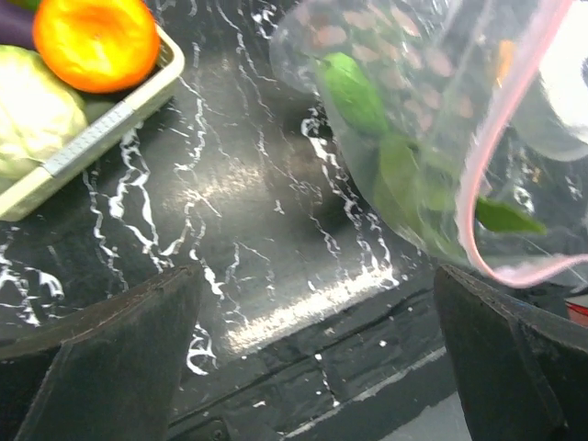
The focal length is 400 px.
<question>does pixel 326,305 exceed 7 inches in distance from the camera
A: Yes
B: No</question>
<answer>A</answer>
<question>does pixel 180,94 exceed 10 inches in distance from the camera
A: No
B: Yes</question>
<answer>B</answer>
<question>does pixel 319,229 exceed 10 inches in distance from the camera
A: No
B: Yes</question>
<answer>B</answer>
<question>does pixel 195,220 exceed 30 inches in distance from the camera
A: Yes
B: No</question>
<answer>B</answer>
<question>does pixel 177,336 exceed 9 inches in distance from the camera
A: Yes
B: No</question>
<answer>B</answer>
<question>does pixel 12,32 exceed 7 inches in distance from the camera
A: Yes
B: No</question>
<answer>A</answer>
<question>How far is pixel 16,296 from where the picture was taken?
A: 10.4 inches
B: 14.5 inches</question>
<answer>B</answer>
